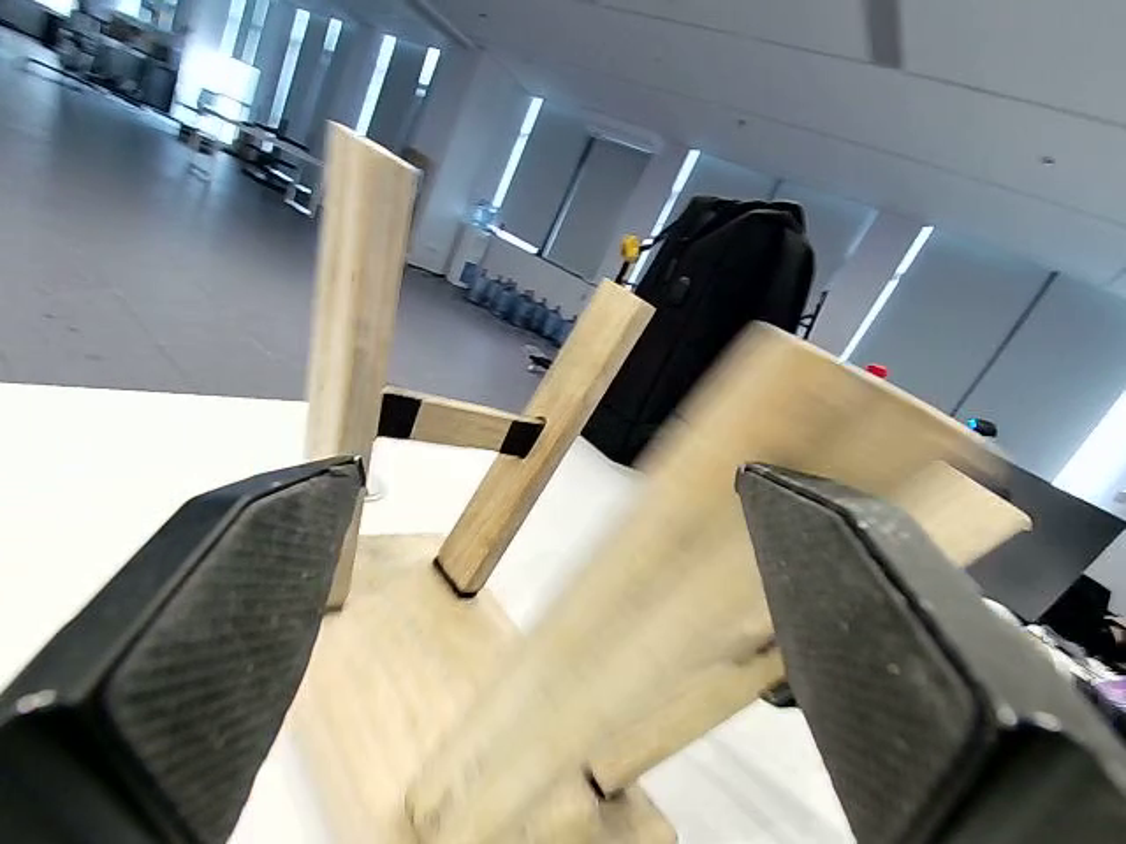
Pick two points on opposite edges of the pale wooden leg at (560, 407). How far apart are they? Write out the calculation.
Actual size: about 22.4 cm
Opposite edges: (453, 585), (629, 294)
Apparent size = sqrt((629 - 453)^2 + (585 - 294)^2) = 340 px
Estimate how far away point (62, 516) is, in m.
0.278
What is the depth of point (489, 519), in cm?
35.1
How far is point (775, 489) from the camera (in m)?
0.085
